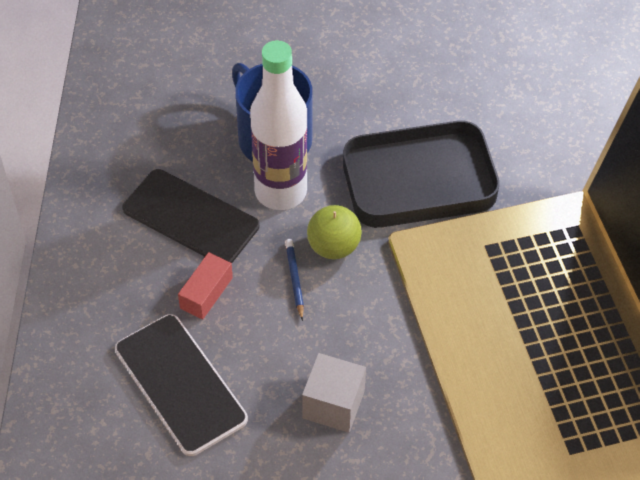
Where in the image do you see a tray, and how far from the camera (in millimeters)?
(420, 174), 1574 millimeters

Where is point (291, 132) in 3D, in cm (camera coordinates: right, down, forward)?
(-3.0, -11.4, 143.8)

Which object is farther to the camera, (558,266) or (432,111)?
(432,111)

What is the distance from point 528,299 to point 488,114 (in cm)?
27.1

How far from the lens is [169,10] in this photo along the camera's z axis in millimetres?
1724

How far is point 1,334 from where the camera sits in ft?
6.963

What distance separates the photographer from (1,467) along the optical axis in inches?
53.66

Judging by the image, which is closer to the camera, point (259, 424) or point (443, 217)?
point (259, 424)

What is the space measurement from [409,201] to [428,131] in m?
0.097

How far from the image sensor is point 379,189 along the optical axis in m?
1.561

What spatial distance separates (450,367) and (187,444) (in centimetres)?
28.3

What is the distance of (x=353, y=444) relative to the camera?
54.33 inches

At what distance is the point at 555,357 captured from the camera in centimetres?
142.5

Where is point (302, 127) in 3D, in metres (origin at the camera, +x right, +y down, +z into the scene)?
(-0.019, -0.120, 1.449)

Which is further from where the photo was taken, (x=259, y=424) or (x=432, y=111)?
(x=432, y=111)

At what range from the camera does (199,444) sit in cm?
137.0

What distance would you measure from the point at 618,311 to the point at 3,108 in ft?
4.444

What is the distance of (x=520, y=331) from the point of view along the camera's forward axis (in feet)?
4.732

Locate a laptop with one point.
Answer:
(539, 323)
